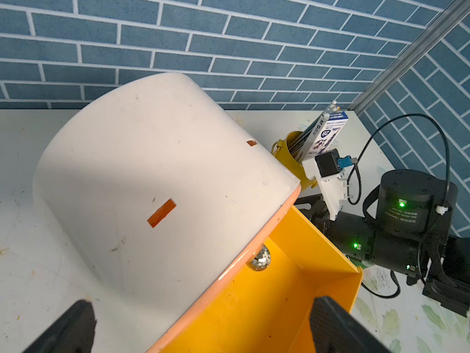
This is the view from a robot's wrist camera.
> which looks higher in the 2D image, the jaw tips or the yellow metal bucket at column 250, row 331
the jaw tips
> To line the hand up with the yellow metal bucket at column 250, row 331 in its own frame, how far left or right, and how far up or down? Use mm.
right by 57 millimetres / down by 224 millimetres
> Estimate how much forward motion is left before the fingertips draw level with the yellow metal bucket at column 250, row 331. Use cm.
12.2 centimetres
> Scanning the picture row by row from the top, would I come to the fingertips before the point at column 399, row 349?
yes
